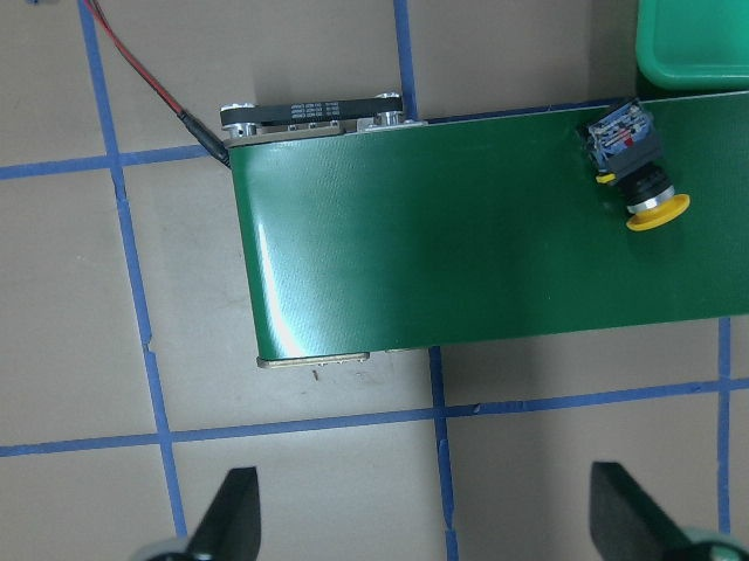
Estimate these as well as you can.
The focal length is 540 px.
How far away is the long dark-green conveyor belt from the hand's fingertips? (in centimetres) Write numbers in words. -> twenty-three centimetres
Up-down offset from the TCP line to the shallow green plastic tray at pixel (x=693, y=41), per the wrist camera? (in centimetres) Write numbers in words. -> twenty-one centimetres up
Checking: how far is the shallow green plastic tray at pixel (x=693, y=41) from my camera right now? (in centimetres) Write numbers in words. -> forty-one centimetres
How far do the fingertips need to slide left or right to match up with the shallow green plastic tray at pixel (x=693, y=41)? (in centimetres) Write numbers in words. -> twenty-two centimetres to the right
